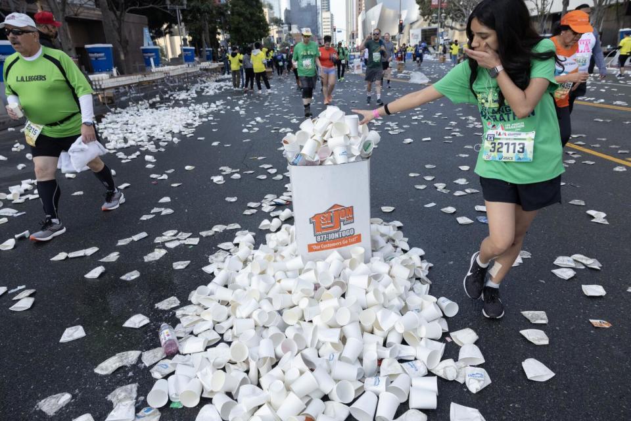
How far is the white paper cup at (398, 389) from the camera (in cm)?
210.4
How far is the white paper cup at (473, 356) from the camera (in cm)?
232.0
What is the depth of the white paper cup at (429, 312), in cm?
261.3
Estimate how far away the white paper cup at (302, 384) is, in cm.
206.6
